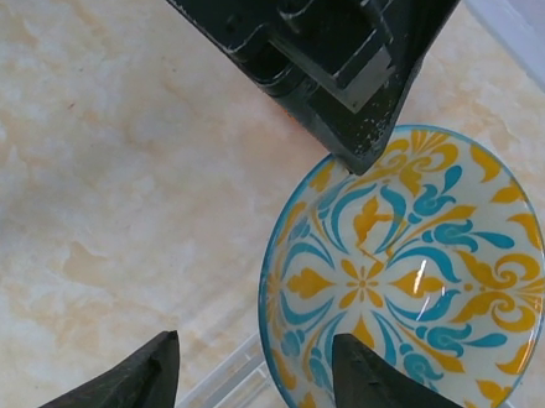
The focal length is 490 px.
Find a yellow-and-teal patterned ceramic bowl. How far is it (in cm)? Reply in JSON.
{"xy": [414, 255], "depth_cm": 21.4}
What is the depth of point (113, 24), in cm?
41.7
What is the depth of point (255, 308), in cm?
38.5
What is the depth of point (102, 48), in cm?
41.0
